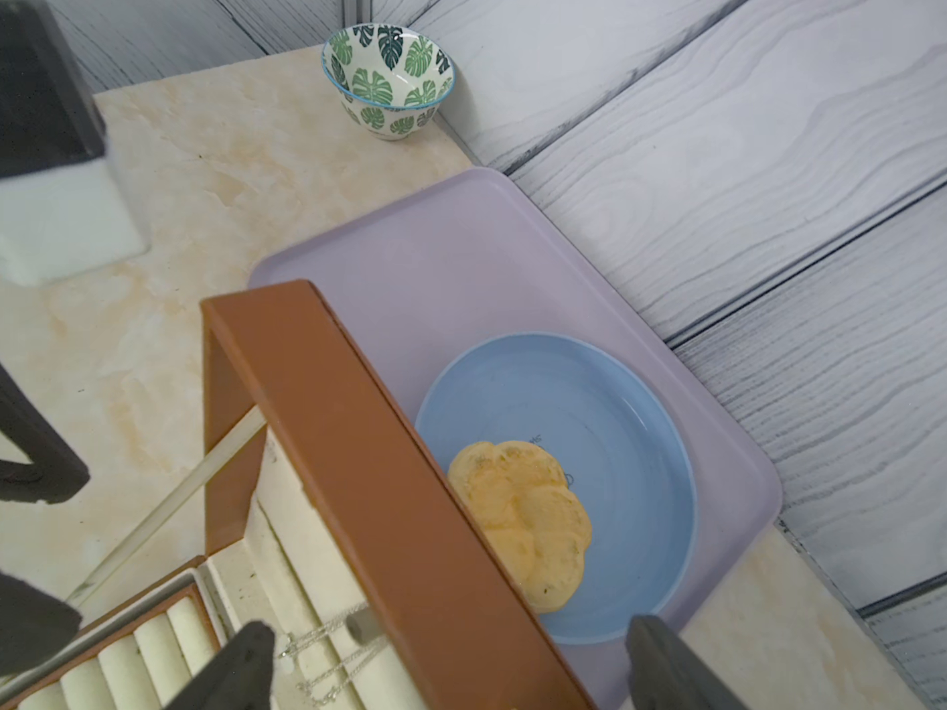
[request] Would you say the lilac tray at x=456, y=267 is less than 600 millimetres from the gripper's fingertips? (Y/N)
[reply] Y
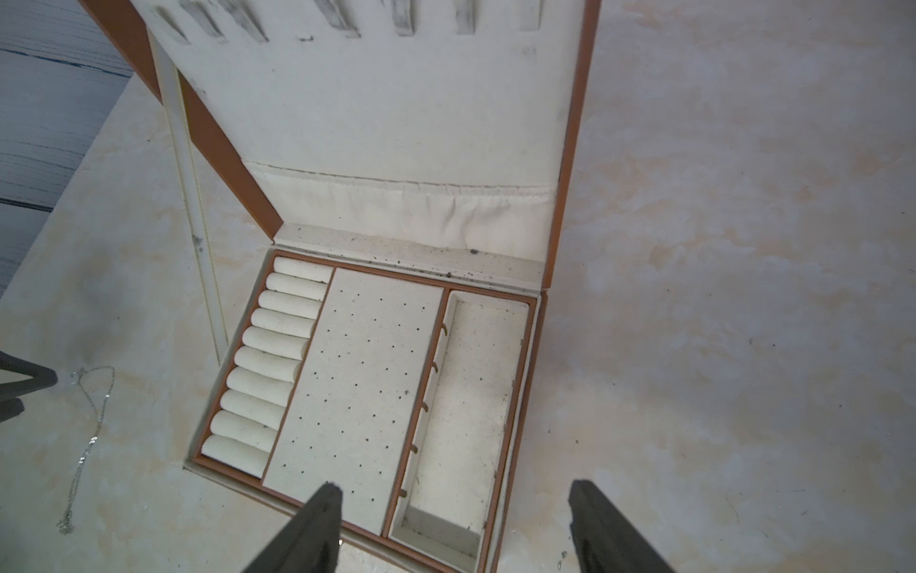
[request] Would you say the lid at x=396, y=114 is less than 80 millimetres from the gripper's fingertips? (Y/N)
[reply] N
